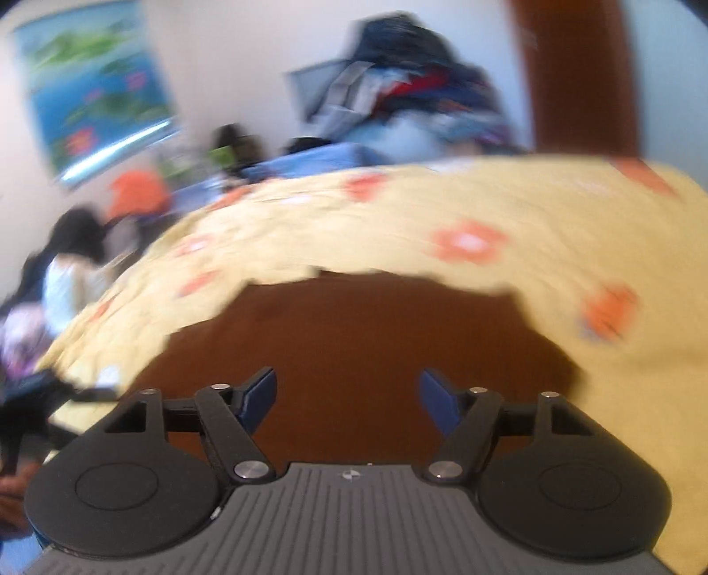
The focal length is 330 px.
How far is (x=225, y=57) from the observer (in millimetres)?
2226

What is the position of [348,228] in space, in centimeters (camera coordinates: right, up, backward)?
(-0.5, 11.2, -52.4)

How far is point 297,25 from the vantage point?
76.10 inches

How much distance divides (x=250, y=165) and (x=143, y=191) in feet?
2.166

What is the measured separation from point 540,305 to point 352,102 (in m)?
1.823

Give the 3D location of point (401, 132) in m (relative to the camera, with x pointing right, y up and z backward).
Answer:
(0.293, 0.998, -1.789)

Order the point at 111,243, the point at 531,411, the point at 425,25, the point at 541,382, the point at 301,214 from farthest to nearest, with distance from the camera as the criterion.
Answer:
the point at 425,25, the point at 111,243, the point at 301,214, the point at 541,382, the point at 531,411

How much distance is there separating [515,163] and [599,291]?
414 mm

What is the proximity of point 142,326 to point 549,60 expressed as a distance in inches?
102.18

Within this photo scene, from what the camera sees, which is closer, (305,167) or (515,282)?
(515,282)

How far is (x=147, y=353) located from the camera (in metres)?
0.405

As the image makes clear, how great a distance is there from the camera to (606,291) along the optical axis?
0.259 m

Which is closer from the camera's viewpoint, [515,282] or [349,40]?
[515,282]

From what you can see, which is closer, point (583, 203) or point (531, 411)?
point (531, 411)

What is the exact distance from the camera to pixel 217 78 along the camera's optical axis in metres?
2.379

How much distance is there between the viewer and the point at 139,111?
75.26 inches

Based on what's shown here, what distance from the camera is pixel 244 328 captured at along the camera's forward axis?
1.230ft

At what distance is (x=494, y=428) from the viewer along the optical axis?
74mm

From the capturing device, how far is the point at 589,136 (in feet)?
5.608

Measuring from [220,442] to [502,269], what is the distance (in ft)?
1.124

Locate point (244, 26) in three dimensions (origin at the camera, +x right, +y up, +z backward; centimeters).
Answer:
(-92.3, 233.1, -200.1)

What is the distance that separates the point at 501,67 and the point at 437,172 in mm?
1923

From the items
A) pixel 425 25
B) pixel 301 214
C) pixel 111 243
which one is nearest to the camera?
pixel 301 214
